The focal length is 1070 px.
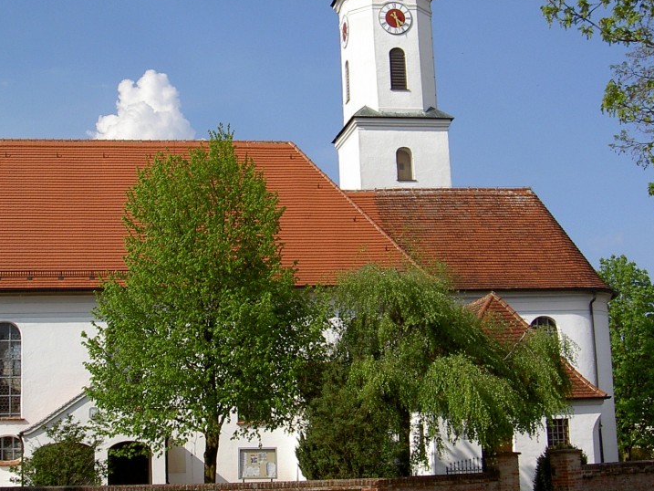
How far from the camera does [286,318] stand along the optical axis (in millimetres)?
25207

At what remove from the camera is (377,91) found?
38.7 meters

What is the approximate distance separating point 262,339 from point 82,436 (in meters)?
5.39

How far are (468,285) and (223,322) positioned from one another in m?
10.8

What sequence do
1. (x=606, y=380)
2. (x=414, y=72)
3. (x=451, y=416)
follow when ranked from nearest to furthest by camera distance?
(x=451, y=416) → (x=606, y=380) → (x=414, y=72)

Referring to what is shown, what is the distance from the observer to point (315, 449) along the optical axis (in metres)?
24.0

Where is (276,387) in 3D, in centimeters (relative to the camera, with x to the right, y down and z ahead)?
(-114, 323, 2431)

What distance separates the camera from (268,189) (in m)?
33.7

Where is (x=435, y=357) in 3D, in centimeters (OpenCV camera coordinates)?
(245, 253, 2444)

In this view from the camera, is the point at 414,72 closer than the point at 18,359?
No

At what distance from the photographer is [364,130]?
3820 centimetres

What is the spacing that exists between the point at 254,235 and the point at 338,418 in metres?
4.69

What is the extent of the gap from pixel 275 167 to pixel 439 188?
5654mm

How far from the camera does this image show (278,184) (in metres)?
34.1

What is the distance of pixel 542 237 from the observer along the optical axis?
114ft

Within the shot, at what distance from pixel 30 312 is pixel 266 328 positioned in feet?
27.7

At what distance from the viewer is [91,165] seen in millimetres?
33693

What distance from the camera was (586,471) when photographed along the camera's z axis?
90.5 ft

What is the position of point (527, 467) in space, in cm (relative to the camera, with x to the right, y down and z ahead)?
(560, 621, 3038)

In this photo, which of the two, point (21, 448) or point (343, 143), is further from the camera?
point (343, 143)

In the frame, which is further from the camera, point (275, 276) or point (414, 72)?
point (414, 72)

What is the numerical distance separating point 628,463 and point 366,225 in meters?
10.0

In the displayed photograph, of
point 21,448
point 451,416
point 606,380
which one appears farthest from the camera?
point 606,380
